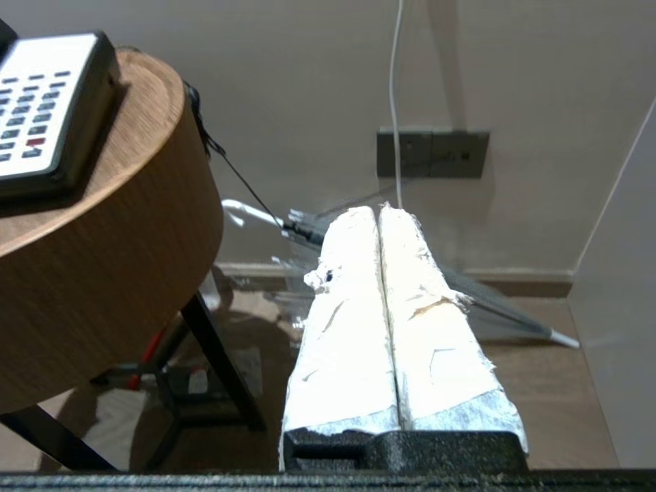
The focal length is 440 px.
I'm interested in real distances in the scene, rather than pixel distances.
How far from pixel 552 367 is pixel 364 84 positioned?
2.086 feet

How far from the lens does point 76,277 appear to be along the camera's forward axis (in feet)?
1.098

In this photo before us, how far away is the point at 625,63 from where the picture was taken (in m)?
0.577

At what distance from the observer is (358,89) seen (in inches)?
25.54

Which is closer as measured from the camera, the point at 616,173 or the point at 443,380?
the point at 443,380

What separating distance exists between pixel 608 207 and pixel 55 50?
0.825 metres

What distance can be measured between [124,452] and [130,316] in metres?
0.562

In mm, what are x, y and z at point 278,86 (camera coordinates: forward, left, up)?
(658, 73, 238)

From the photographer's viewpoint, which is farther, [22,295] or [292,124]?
[292,124]

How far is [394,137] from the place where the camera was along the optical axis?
0.698m

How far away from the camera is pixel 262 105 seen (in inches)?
26.94

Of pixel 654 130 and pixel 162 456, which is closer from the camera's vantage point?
pixel 654 130

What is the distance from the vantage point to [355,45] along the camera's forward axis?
0.601 m

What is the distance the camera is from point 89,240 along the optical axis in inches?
12.95

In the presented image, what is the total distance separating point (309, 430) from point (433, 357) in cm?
2.4

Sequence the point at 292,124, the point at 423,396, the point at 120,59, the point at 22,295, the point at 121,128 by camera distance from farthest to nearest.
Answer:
the point at 292,124, the point at 120,59, the point at 121,128, the point at 22,295, the point at 423,396

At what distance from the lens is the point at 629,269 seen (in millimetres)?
680

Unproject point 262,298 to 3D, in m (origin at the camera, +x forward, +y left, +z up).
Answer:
(1.028, 0.151, -0.123)

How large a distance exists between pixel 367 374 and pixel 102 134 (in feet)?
1.344

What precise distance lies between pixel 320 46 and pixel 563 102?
0.359 m

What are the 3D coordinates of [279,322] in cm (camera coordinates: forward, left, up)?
(98.1, 10.7, -17.1)

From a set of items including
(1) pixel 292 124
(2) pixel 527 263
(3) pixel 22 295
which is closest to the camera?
(3) pixel 22 295

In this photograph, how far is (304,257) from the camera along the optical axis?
2.737 feet
